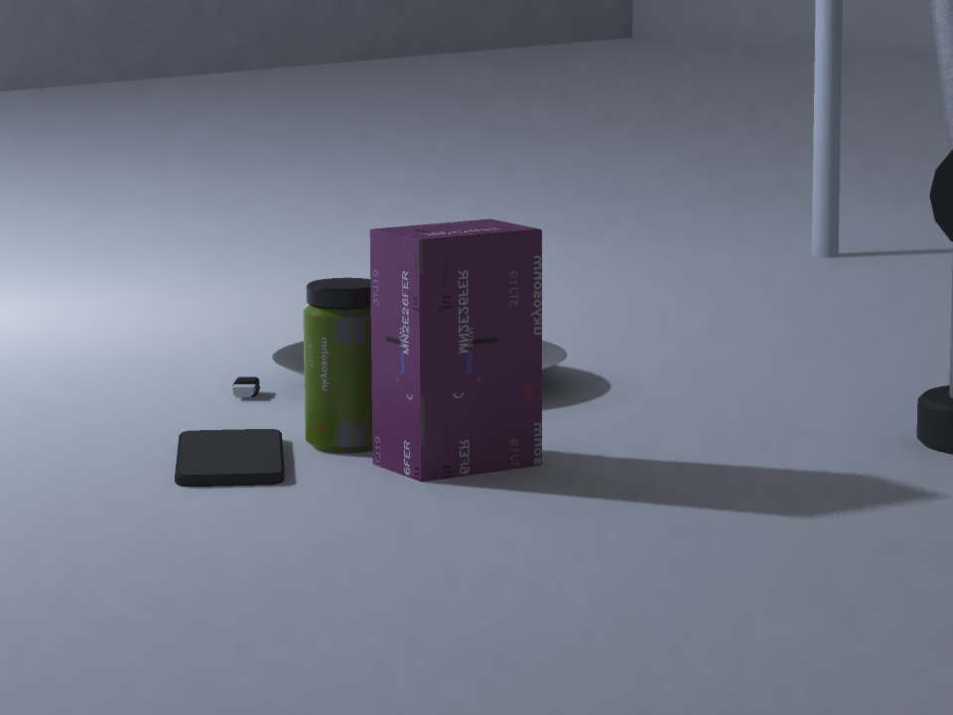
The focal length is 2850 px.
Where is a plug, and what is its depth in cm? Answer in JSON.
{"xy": [246, 386], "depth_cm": 223.5}
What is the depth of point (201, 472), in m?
1.94
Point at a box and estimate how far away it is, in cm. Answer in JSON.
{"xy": [456, 348], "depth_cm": 194.4}
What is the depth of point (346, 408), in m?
2.03
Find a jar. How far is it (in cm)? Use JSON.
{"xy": [338, 365], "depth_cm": 202.2}
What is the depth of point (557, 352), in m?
2.31
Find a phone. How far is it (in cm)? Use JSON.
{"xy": [229, 458], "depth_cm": 198.6}
